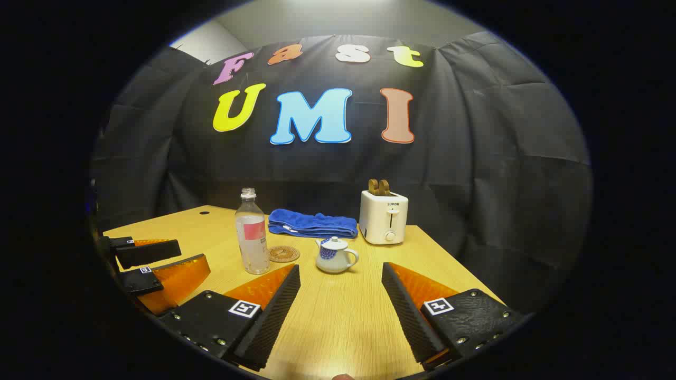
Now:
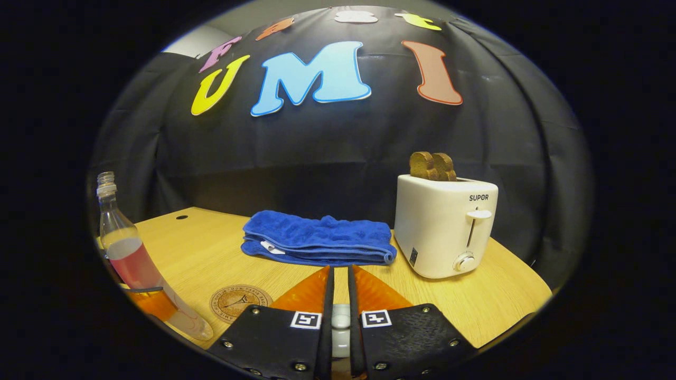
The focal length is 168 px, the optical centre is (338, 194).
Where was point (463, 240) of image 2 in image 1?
[387, 224]
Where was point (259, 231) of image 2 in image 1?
[280, 220]
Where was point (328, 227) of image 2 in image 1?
[320, 219]
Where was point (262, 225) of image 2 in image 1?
[280, 217]
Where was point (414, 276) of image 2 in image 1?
[366, 243]
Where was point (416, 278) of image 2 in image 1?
[367, 244]
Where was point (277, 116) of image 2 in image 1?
[289, 146]
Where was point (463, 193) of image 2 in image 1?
[385, 202]
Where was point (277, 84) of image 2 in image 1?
[289, 121]
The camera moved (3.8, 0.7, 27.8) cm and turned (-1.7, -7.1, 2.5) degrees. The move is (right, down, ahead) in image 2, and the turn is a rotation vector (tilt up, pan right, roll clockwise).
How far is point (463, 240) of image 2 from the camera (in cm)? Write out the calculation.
Same point in image 1: (387, 224)
Lens distortion: too large to triangulate
Estimated depth ≈ 17.0 cm
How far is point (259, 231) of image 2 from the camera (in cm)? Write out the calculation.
Same point in image 1: (280, 220)
Lens distortion: too large to triangulate
Estimated depth ≈ 32.5 cm
